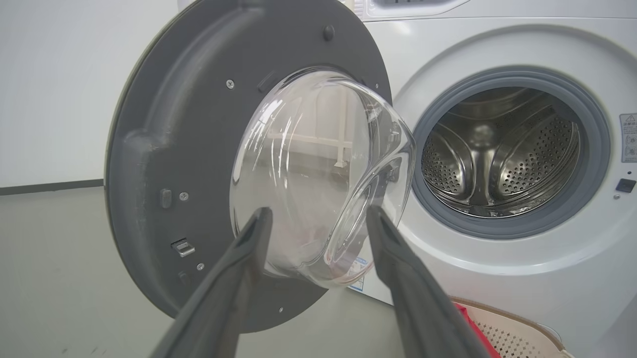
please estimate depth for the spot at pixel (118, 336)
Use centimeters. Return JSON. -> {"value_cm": 57.0}
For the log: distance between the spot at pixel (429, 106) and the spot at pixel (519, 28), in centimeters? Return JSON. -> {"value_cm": 17.7}
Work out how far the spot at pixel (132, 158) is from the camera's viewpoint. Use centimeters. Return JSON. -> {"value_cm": 15.7}
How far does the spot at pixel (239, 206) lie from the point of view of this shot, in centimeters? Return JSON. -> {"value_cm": 21.7}
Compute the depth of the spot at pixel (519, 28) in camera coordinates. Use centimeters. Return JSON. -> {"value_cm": 36.7}
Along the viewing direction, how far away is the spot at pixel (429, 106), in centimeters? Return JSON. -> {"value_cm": 47.5}
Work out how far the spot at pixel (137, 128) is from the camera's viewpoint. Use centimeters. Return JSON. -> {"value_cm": 16.2}
